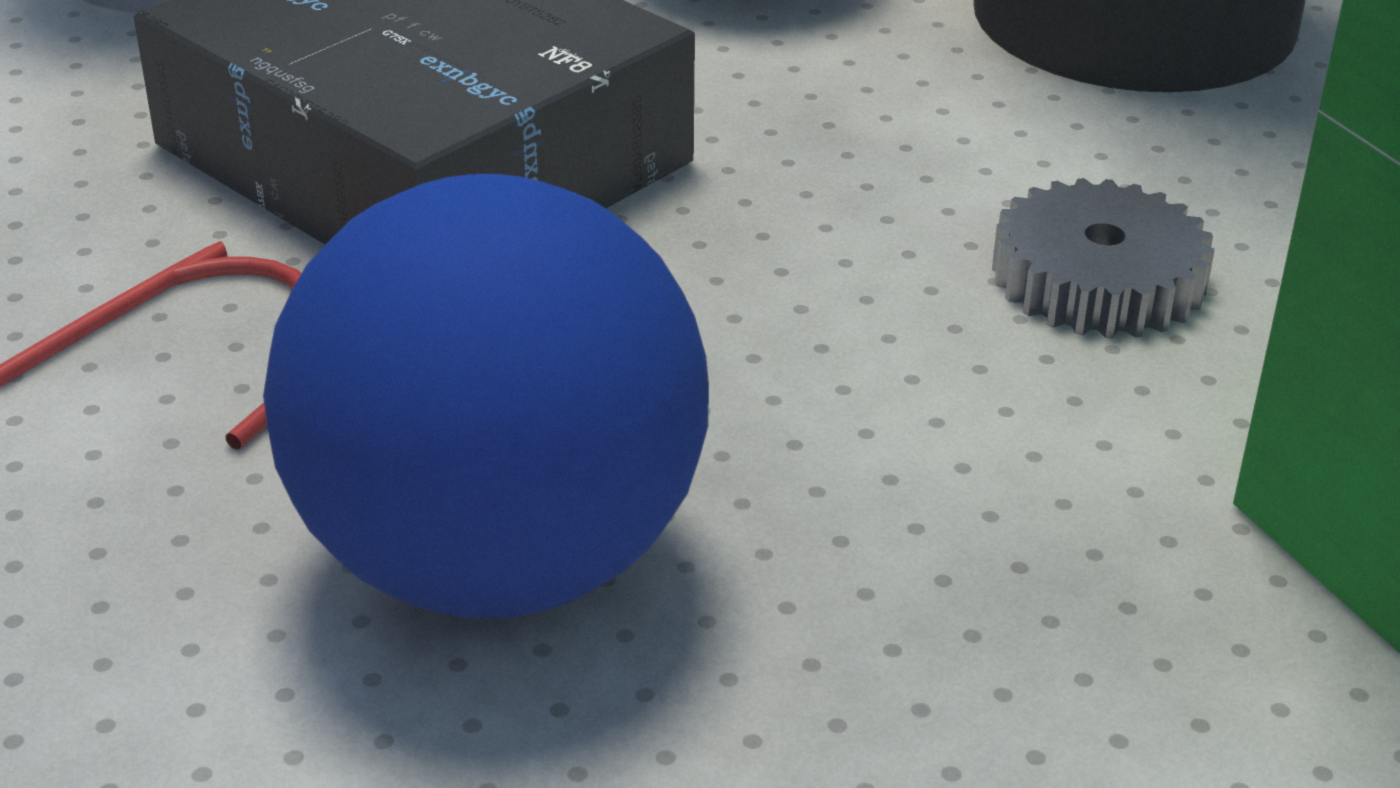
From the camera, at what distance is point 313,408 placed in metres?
0.288

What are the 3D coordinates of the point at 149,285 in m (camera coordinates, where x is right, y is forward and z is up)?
(-0.104, 0.389, 0.020)

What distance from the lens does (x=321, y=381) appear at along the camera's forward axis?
287 millimetres

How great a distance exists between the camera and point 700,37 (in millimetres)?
478

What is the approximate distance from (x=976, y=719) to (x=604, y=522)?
0.210 feet

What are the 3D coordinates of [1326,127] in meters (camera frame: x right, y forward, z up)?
(0.091, 0.300, 0.039)

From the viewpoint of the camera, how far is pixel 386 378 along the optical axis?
0.923 ft

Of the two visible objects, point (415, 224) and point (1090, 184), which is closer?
point (415, 224)

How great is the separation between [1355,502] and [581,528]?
0.394ft

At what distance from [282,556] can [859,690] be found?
0.096 metres

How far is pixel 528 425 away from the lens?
0.921ft

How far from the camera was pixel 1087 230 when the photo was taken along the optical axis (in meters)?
0.397

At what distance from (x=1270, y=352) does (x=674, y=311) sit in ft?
0.319

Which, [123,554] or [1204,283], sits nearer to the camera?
[123,554]

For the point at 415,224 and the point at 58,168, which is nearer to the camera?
the point at 415,224

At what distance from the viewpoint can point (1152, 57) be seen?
455 millimetres

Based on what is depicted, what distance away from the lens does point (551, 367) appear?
0.282m
